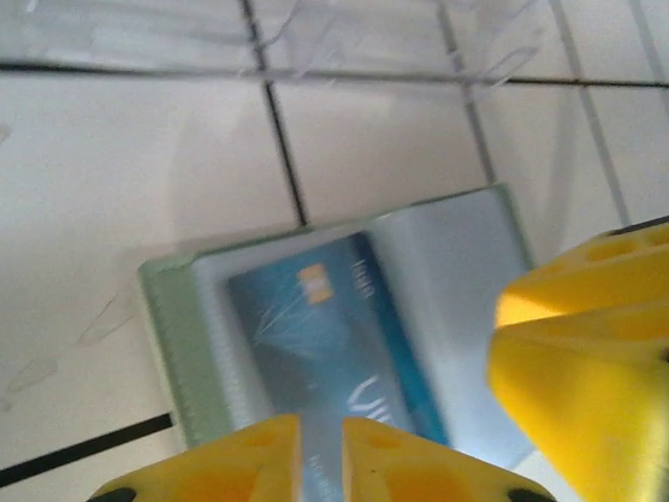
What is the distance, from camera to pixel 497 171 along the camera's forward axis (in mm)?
217

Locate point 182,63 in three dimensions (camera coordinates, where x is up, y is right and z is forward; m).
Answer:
(0.058, -0.047, 0.147)

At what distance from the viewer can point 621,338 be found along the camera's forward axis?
0.08m

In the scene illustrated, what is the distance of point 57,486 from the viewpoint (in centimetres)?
10.6

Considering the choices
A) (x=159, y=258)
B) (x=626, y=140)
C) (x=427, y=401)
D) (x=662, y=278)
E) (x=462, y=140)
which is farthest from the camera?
(x=626, y=140)

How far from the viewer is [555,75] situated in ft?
0.86

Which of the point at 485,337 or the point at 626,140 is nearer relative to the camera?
the point at 485,337

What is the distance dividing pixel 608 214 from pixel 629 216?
0.02 m

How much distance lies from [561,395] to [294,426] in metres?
0.05

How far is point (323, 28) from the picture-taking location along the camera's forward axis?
18.1 centimetres

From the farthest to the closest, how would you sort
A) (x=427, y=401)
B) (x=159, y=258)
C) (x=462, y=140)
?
1. (x=462, y=140)
2. (x=427, y=401)
3. (x=159, y=258)

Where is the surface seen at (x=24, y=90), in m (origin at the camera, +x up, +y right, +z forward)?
(0.042, -0.081, 0.122)

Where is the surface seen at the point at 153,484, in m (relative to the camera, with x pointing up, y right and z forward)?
(-0.032, -0.025, 0.064)

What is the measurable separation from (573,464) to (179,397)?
91mm

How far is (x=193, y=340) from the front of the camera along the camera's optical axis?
4.98 inches

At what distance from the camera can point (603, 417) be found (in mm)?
78

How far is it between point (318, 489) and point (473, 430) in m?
0.06

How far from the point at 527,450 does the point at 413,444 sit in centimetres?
11.8

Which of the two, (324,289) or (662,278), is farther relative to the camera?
(324,289)

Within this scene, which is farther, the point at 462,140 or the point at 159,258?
the point at 462,140

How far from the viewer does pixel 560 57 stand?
0.877 ft

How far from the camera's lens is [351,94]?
18.1 cm

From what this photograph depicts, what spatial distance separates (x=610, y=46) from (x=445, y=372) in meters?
0.26
